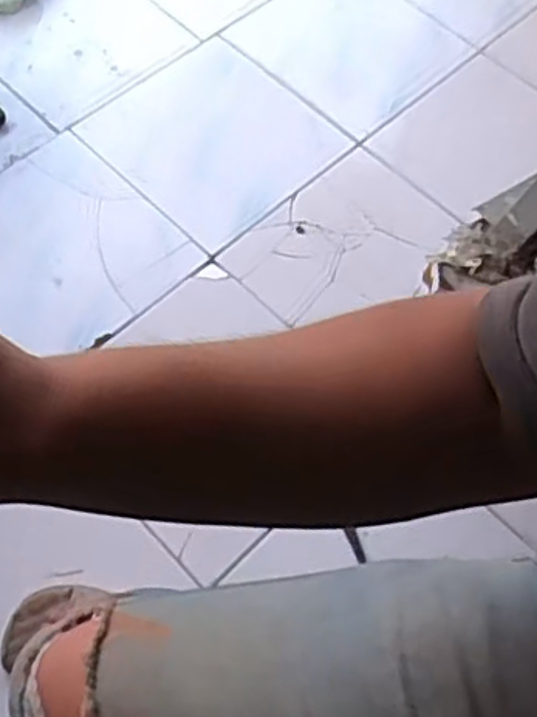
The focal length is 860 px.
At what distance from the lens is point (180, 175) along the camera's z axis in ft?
3.845

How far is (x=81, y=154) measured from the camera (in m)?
1.159

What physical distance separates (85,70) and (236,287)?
474mm

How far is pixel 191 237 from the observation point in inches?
44.03

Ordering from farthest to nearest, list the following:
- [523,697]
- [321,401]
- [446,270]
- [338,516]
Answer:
[446,270] → [523,697] → [338,516] → [321,401]

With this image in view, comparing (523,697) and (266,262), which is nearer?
(523,697)

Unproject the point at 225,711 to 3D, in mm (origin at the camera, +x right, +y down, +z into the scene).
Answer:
(-20, 158, 403)

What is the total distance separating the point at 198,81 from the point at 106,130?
165 mm

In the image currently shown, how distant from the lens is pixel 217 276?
1099 mm

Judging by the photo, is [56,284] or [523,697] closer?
[523,697]

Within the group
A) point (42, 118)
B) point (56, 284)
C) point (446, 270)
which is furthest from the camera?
point (42, 118)

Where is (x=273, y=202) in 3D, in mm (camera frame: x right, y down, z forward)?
(6, -216, 1175)

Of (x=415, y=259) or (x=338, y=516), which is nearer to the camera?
(x=338, y=516)

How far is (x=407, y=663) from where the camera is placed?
0.391 metres

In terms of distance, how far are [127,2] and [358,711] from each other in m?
1.263

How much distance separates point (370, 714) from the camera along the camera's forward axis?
383mm

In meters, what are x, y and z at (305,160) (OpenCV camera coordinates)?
(0.053, -0.283, 1.215)

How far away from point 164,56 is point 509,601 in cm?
108.5

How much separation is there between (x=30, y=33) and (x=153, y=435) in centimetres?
126.1

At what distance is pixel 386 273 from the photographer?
112.0 cm

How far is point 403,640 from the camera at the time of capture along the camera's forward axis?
15.63 inches

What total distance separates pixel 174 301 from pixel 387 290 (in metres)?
0.276

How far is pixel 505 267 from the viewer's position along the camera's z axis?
83.5 centimetres
